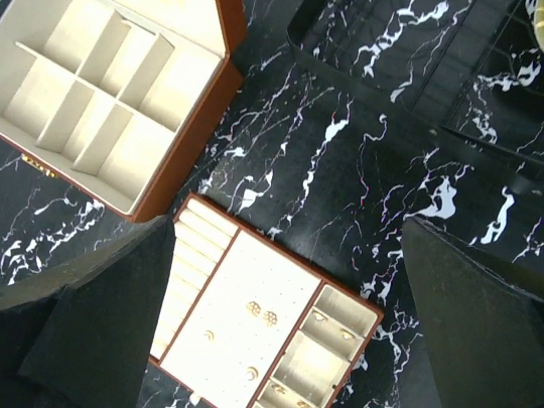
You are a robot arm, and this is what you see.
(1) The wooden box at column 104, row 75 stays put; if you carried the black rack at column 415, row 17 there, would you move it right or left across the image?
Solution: left
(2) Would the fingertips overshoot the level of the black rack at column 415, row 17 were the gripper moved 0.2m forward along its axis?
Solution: nope
